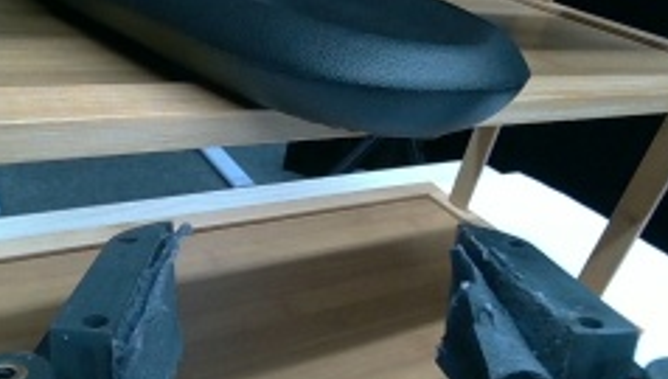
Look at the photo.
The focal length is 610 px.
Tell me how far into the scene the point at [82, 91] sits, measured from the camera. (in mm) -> Approximately 146mm.
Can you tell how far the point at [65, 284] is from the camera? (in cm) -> Close to 35.3cm.
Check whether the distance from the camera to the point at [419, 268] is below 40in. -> yes
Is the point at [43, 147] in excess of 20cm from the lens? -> no
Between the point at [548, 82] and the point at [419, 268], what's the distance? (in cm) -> approx 24.1cm
